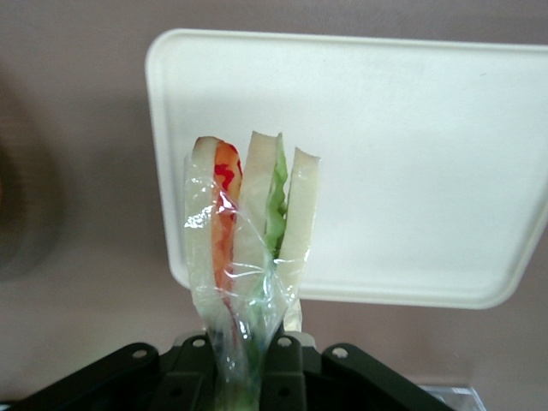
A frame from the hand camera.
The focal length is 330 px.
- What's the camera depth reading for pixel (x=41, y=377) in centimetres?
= 48.6
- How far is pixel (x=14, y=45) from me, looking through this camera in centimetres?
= 28.8
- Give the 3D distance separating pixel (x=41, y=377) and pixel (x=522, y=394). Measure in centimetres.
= 68.0
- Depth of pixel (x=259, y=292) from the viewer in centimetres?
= 11.8
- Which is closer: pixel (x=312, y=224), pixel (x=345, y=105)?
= pixel (x=312, y=224)
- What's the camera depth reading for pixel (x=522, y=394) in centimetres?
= 45.0
